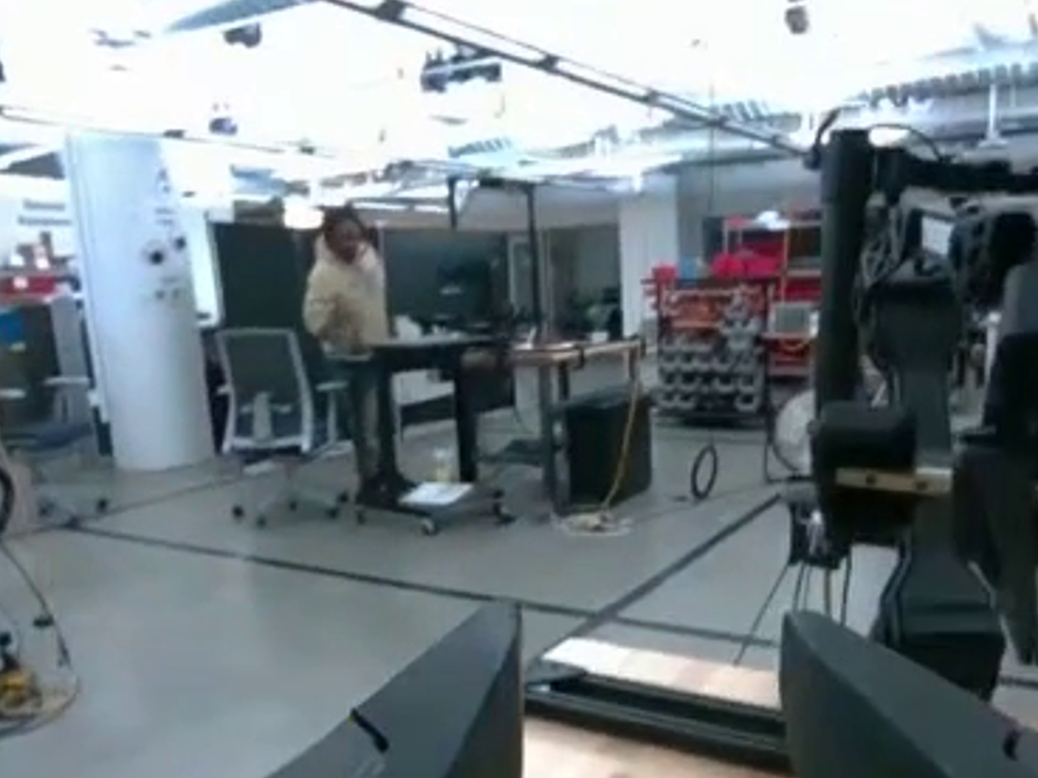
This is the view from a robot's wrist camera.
<question>Measure the width of the white pillar at column 133, row 294 from the image. Use m.</question>
<answer>0.65 m wide.</answer>
<question>How far does the white pillar at column 133, row 294 extend at its longest (m)?</question>
<answer>I'd say 2.13 m.</answer>
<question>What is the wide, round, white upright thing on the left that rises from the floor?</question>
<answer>A pillar</answer>
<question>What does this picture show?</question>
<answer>It shows a bright, open lab or workshop with desks, an office chair, storage bins and robotic equipment, with someone in a light-coloured hooded top in the background and dark gripper fingers in the foreground.</answer>
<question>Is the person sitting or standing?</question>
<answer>The person is standing.</answer>
